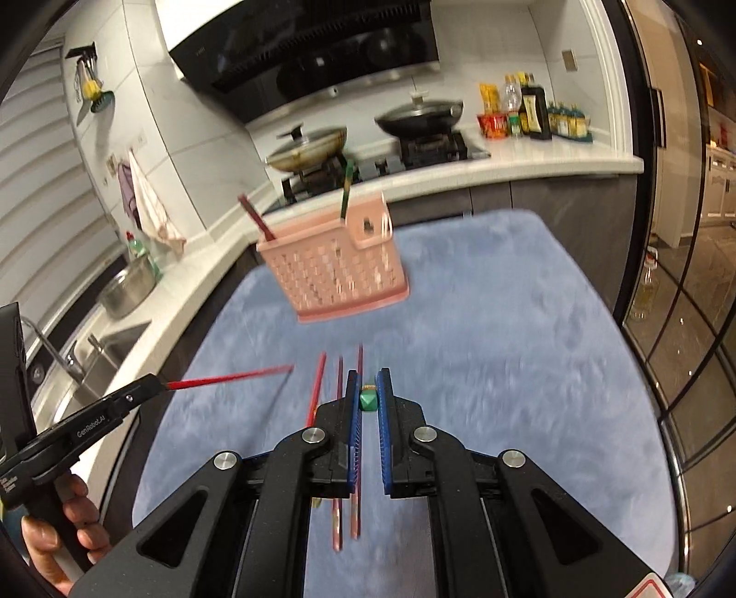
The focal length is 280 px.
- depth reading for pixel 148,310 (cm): 62.4
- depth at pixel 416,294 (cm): 42.3
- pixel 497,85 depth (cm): 86.5
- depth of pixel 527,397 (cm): 24.9
